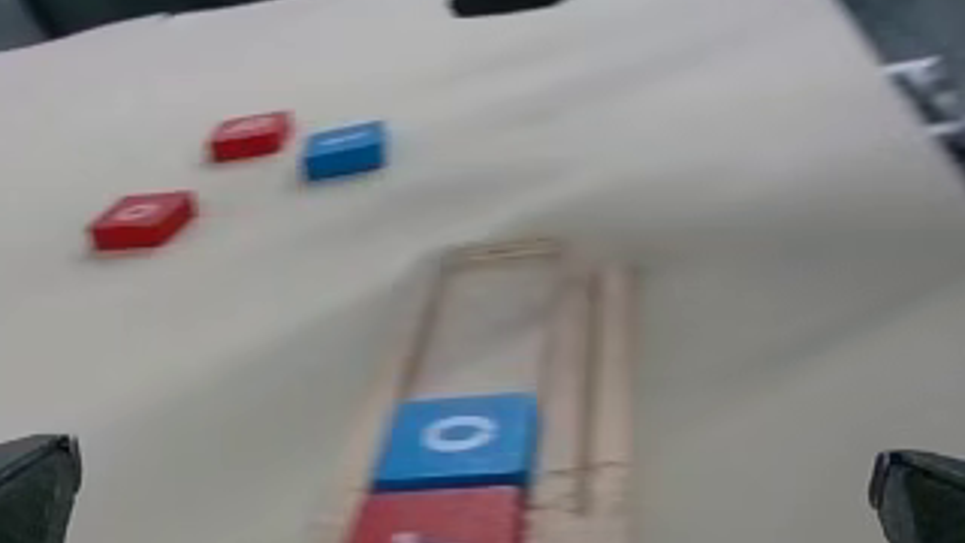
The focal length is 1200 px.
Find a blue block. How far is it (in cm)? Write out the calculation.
Location: (441, 441)
Edges: (383, 444), (534, 440)
Size in pixels = sqrt((534 - 383)^2 + (444 - 440)^2) = 151 px
True size: about 3.1 cm
Depth = focal length * true size / size in pixels = 1200 * 3.1 / 151 = 24.6 cm
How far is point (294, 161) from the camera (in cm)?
47.0
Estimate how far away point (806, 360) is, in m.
0.266
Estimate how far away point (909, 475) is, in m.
0.099
